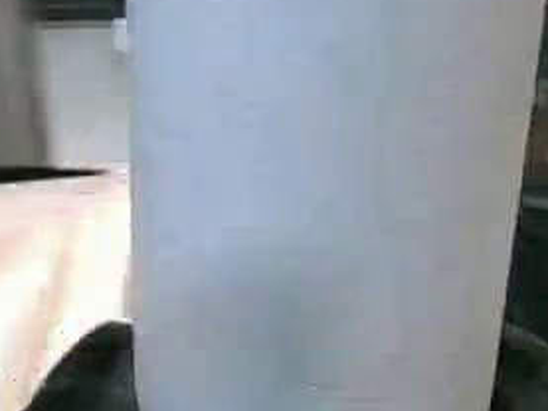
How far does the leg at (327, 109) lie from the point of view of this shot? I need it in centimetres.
The camera is 7.0 cm from the leg at (327, 109).
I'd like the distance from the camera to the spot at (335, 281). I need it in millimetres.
About 72 mm from the camera.
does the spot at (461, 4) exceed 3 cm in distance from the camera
Yes
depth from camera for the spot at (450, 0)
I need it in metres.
It's 0.070 m away.
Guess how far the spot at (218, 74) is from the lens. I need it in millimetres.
Somewhere near 70 mm.
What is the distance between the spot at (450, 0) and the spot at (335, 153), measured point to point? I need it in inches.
They're about 0.6 in apart.
